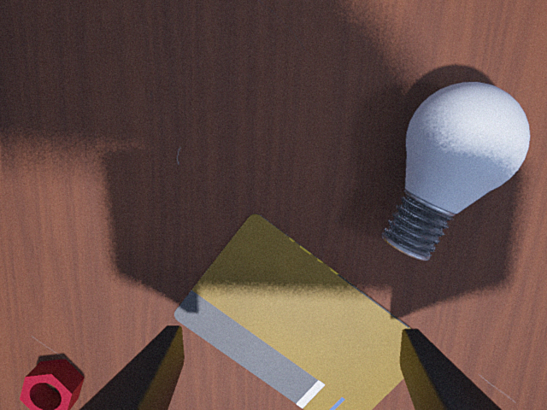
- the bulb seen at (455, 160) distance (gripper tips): 77 mm
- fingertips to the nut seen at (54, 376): left by 91 mm, then down by 27 mm, then forward by 14 mm
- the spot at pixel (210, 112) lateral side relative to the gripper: left
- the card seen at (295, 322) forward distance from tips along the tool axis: 21 mm
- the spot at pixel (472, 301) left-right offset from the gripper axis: right by 66 mm
